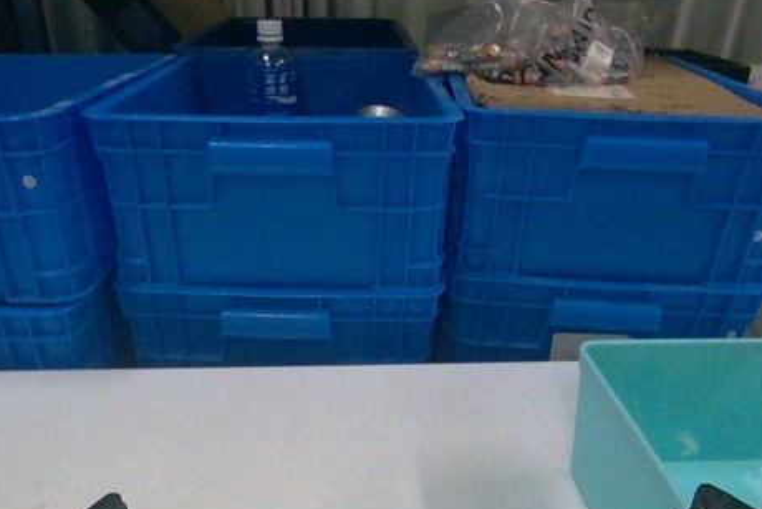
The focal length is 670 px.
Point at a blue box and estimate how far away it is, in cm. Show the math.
Pixel: (327, 198)
Edge pixels: (108, 171), (448, 171)
Apparent size = 448 - 108 = 340 px
True size ~ 28.5 cm
Distance from the camera = focal length * true size / apparent size = 670 * 28.5 / 340 = 56.2 cm
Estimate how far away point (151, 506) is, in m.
0.45
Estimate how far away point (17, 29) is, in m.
1.09
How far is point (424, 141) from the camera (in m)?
0.55
